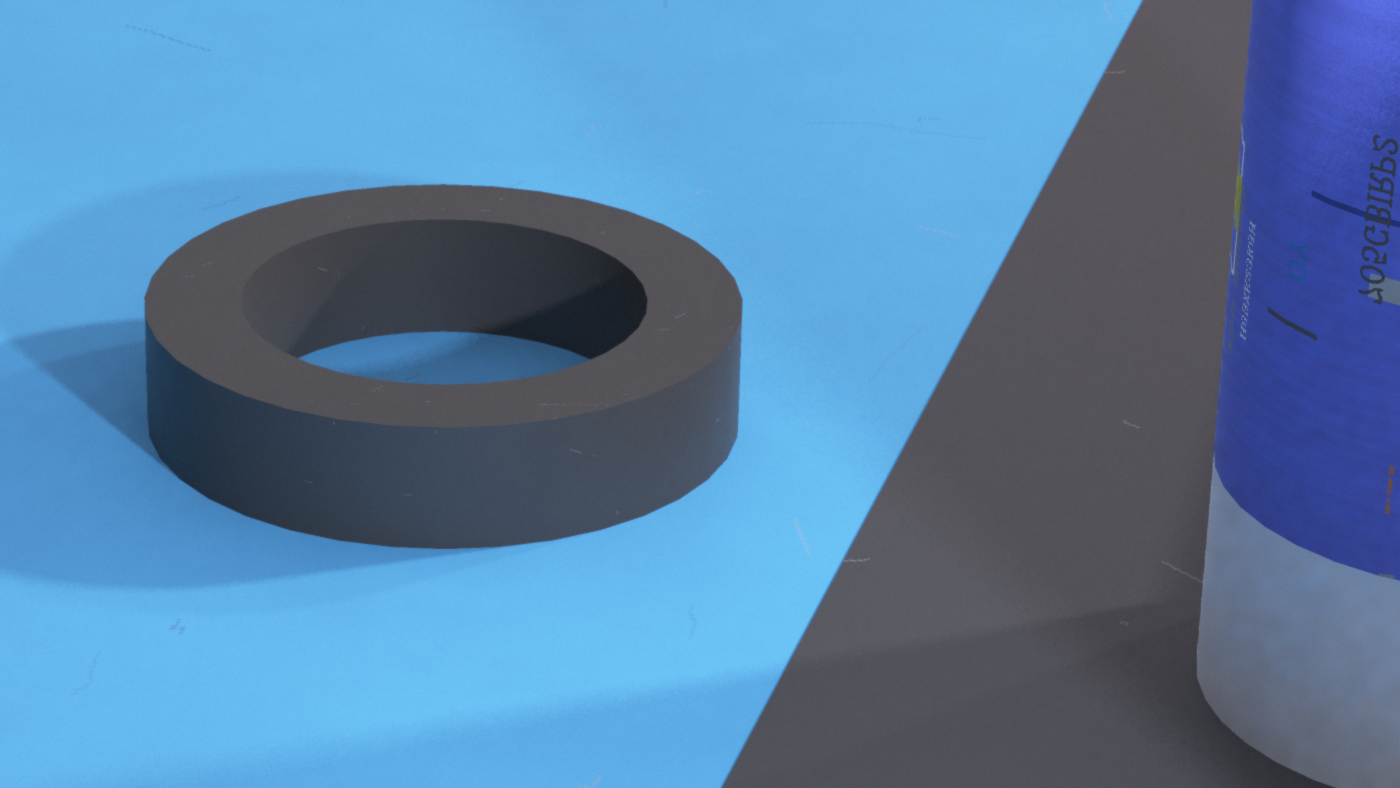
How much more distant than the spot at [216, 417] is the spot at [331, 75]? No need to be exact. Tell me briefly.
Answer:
20 cm.
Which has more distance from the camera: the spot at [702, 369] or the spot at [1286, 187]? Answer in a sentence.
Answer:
My answer is the spot at [702, 369].
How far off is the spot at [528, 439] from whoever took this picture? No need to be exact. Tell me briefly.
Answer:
Depth: 79 cm.
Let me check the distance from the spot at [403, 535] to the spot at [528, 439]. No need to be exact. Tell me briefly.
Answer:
About 3 cm, straight-line.
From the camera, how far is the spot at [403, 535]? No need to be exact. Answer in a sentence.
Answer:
I'd estimate 79 cm.
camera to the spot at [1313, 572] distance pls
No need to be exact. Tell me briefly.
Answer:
71 cm or so.
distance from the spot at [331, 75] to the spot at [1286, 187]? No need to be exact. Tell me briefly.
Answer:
Close to 35 cm.
